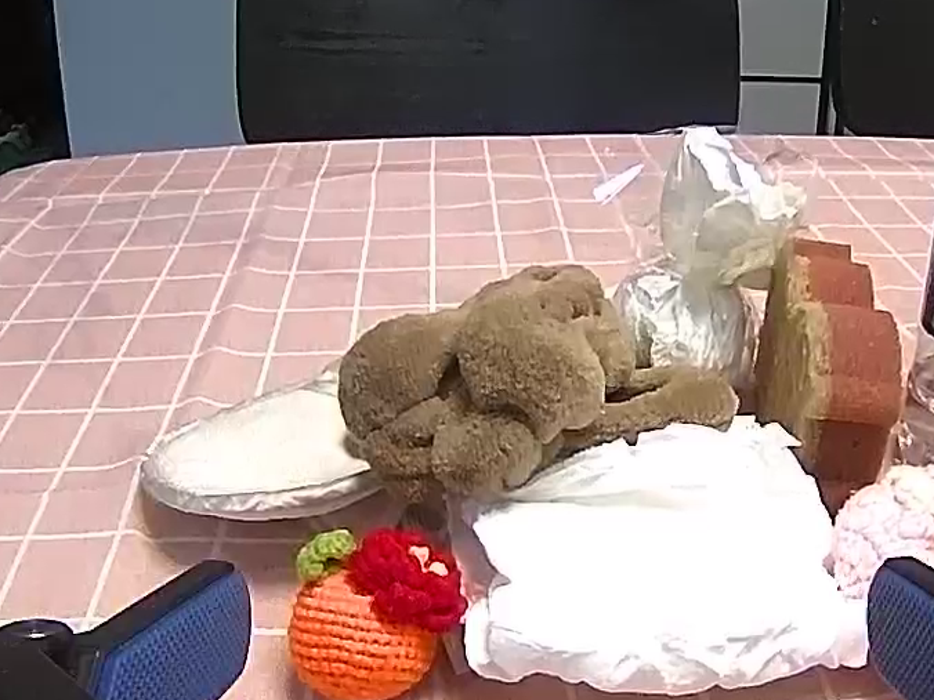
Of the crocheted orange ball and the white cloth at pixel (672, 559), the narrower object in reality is the crocheted orange ball.
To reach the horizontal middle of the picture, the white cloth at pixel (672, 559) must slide left.
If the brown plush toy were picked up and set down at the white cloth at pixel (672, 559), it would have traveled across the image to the right.
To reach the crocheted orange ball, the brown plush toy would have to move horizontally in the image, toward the left.
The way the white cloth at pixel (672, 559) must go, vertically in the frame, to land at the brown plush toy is up.
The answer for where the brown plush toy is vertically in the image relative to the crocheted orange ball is up.
